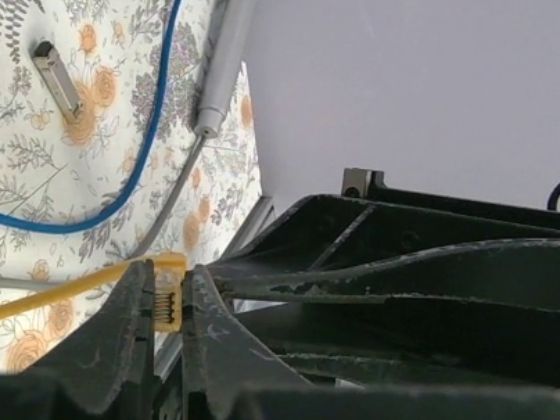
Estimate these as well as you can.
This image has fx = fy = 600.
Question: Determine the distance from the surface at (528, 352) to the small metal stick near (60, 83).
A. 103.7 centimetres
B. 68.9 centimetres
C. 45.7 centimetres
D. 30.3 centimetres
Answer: D

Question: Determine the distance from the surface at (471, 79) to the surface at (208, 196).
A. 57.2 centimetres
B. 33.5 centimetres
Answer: B

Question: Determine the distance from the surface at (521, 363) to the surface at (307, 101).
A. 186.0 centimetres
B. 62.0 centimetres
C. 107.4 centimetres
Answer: B

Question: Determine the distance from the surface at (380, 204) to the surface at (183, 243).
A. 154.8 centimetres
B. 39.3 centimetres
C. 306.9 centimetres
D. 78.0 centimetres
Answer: B

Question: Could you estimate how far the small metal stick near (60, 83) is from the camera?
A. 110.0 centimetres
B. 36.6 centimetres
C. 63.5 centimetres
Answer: B

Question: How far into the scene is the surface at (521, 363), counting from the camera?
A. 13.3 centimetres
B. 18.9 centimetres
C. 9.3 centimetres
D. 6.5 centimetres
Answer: B

